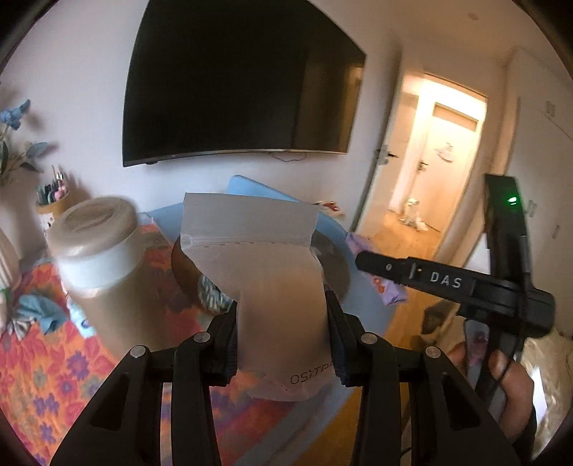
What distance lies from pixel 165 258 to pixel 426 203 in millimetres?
3623

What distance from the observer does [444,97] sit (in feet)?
6.88

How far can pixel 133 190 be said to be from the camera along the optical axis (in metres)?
0.44

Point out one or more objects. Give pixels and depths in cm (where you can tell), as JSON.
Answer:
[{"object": "flowered orange cloth", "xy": [54, 358]}, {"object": "frosted zip pouch", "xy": [265, 272], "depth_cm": 10.0}, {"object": "dark television", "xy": [244, 79], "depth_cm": 41.3}, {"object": "white lid", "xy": [97, 247], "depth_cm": 8.2}, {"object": "round basket", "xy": [333, 265], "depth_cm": 34.8}]

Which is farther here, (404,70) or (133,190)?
(404,70)

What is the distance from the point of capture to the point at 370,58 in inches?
33.48

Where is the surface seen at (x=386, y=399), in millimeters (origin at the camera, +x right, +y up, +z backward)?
(28, -44, -44)

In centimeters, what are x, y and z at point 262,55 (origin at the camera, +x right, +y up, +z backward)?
(-5.3, 45.2, -40.2)

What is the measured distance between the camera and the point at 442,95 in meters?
2.09

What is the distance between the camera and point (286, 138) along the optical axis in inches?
24.87

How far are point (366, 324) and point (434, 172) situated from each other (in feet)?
11.31

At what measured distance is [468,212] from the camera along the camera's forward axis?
67.74 inches

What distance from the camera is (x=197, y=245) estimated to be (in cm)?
10.3

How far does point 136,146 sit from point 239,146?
0.26m

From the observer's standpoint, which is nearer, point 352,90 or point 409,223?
point 352,90

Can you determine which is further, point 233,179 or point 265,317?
point 233,179

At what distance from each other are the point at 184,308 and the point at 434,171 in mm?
3648

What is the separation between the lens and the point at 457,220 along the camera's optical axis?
6.058 feet
